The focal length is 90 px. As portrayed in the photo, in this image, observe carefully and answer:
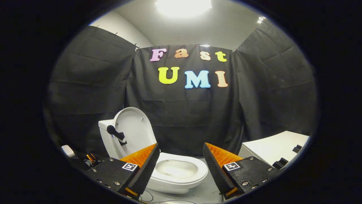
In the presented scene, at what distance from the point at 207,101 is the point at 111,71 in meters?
1.476

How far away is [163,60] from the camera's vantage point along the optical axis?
1.343 metres

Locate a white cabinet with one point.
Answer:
(274,147)

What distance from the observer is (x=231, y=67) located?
1.199 m

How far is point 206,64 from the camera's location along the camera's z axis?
4.158 ft

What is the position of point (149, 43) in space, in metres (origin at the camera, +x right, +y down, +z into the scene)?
(-1.065, -2.139, 2.044)

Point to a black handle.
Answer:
[115,133]

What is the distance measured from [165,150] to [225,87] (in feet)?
4.581

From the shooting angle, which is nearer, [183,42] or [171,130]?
[171,130]

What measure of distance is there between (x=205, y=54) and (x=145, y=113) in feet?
4.730

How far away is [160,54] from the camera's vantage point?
1.352 metres

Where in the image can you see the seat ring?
(196, 162)

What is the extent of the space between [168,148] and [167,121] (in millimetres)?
482

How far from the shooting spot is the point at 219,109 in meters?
1.169

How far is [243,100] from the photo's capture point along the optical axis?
0.922 metres

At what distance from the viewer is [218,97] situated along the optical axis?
1.182 metres

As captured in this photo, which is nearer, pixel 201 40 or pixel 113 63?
pixel 113 63

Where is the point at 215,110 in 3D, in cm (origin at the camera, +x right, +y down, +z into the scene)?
(42.5, 11.4, 117.9)

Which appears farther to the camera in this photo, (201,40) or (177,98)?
(201,40)

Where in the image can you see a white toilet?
(172, 177)

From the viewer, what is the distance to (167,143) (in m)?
1.201
